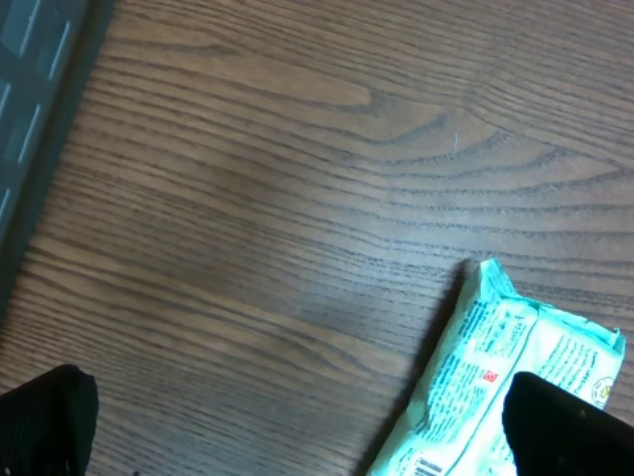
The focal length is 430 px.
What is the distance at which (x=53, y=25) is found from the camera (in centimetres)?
16.3

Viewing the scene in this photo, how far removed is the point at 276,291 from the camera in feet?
0.698

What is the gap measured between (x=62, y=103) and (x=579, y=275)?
0.866 feet

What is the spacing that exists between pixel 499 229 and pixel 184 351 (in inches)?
6.63

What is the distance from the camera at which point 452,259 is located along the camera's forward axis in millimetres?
217

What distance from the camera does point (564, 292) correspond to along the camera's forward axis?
0.714 ft

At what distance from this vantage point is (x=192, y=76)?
21.8 cm

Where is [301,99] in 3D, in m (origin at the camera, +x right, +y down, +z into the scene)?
(-0.008, -0.071, 0.219)

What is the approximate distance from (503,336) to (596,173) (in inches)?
4.05

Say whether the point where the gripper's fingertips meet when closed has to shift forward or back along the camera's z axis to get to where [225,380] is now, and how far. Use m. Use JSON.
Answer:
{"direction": "forward", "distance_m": 0.114}

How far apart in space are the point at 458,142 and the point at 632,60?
10.0cm

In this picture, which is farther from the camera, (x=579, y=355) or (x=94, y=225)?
(x=94, y=225)

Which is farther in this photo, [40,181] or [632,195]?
[632,195]

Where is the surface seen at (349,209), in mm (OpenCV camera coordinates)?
(16, -14, 216)

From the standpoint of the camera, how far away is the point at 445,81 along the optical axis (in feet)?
0.729

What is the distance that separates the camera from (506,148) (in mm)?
221

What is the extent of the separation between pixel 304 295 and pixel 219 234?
52mm

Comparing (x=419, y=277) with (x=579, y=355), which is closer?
(x=579, y=355)

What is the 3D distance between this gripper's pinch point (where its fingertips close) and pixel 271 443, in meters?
0.133

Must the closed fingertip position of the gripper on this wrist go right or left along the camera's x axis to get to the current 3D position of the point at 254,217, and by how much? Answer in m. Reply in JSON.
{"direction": "left", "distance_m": 0.026}

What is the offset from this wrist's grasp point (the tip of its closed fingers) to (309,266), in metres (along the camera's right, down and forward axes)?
(0.002, -0.020, 0.119)

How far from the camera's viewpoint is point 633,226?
22.1cm

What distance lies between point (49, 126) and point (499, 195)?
21.7cm

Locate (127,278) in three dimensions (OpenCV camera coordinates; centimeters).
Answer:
(-9.5, 2.0, 21.1)

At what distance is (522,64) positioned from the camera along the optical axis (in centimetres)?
22.4
